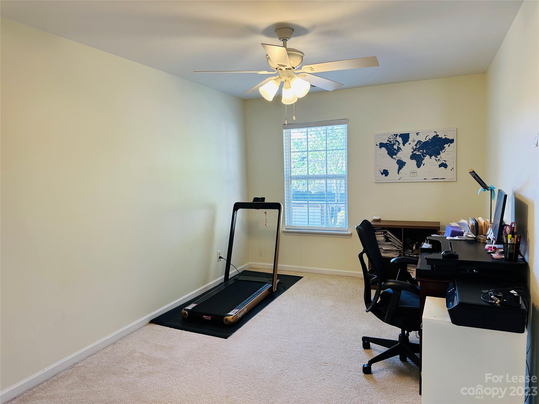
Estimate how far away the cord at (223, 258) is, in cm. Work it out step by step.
Endpoints: (218, 256), (239, 274)
True size: about 36.2 cm
Size in the image = sqrt((239 - 218)^2 + (274 - 256)^2) = 28 px
Focal length: about 370 px
Distance = focal length * true size / size in the image = 370 * 36.2 / 28 = 478.4 cm
